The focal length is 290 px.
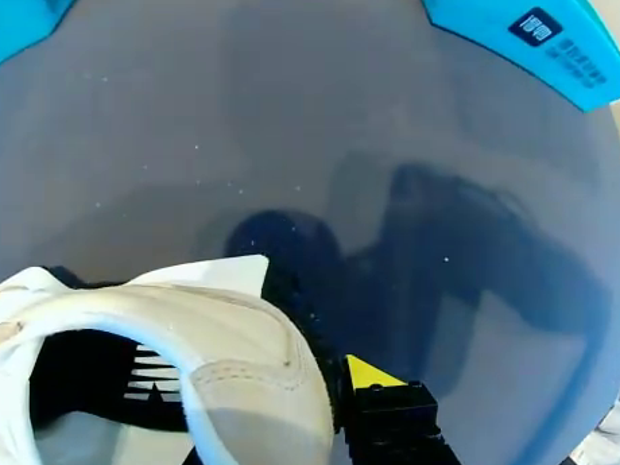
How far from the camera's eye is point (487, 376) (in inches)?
7.61

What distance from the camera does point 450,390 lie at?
18.5 centimetres

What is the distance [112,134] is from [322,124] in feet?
0.49

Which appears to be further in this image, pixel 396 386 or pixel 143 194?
pixel 143 194

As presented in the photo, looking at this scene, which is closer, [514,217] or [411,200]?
[411,200]

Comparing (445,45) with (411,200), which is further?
(445,45)

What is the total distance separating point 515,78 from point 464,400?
36.1cm

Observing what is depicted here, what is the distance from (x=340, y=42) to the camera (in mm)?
195

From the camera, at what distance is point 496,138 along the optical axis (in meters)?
0.22

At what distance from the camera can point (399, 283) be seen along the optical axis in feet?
0.60

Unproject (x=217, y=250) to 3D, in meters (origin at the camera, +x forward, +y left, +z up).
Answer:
(0.164, 0.056, -0.010)

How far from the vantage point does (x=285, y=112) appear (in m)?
0.18

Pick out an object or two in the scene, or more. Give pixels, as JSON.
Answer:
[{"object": "heel collar", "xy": [256, 387]}]

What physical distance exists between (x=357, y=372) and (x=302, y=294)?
7.7cm

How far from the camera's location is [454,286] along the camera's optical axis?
19.3 cm

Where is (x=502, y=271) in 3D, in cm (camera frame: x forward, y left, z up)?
(20.4, -16.7, -3.1)

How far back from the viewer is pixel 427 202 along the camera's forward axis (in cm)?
19.4

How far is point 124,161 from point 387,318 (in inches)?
8.19
